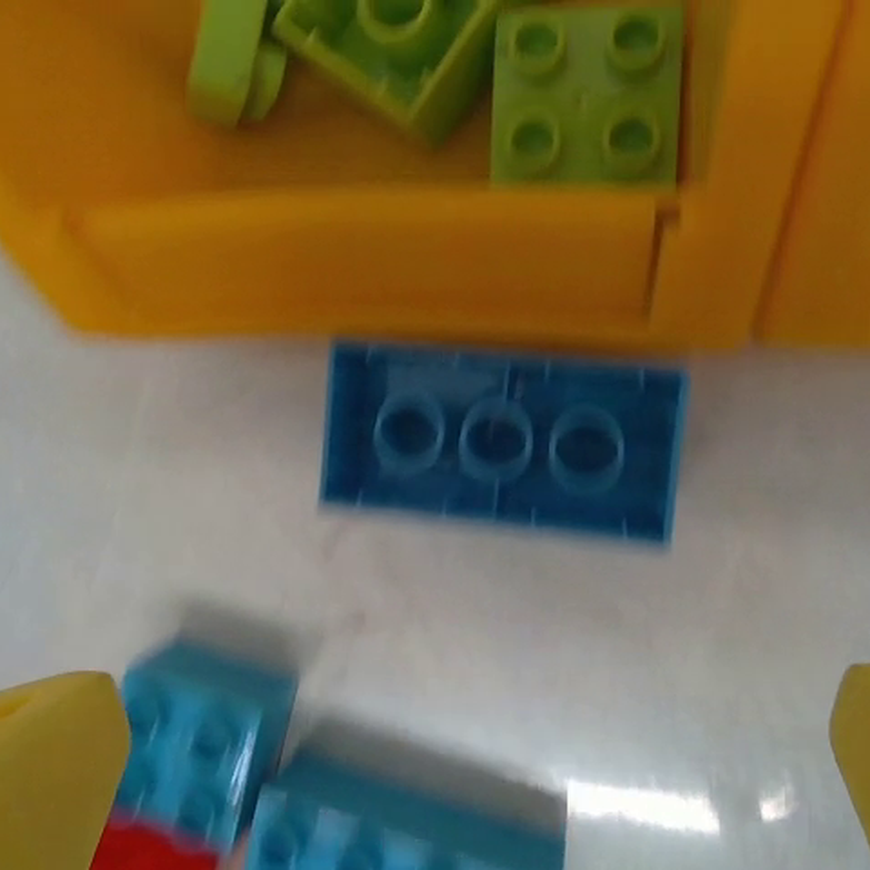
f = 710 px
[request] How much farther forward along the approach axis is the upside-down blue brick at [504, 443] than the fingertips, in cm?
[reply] 5 cm
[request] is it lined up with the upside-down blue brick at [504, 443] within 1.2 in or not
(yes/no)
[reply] yes
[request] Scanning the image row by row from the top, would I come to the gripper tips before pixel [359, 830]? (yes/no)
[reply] yes
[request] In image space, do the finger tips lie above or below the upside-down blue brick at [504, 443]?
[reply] below
